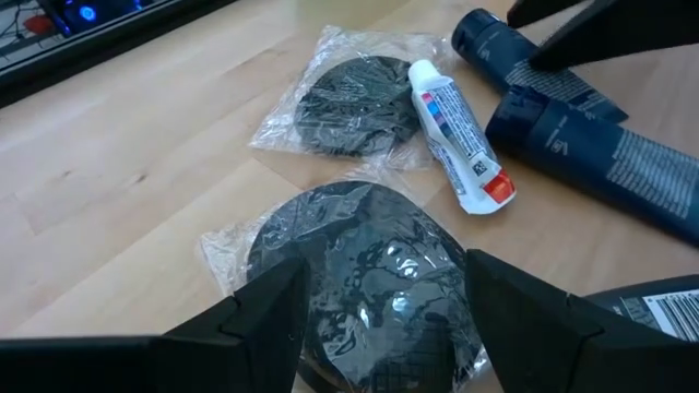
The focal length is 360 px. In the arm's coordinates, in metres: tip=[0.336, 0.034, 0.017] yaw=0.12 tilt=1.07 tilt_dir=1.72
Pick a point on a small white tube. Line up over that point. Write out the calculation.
Small white tube: at (457, 138)
Where the gripper would land: (384, 284)
Error right in the image ≈ 0.035 m
Error up in the image ≈ 0.062 m
Image right, in the arm's axes = (cos(yaw), sin(yaw)) = (cos(0.12), sin(0.12)) = (0.993, 0.120)
Image up, in the arm's axes = (-sin(yaw), cos(yaw)) = (-0.120, 0.993)
Move = error right * image right + error up * image up = 0.035 * (0.993, 0.120) + 0.062 * (-0.120, 0.993) = (0.027, 0.066) m
Goal = tip + move = (0.336, 0.034) + (0.027, 0.066) = (0.363, 0.100) m
Distance to move = sqrt(0.027^2 + 0.066^2) = 0.071 m
Lined up to begin with (within 0.02 m)? 0.071 >= 0.02, so no
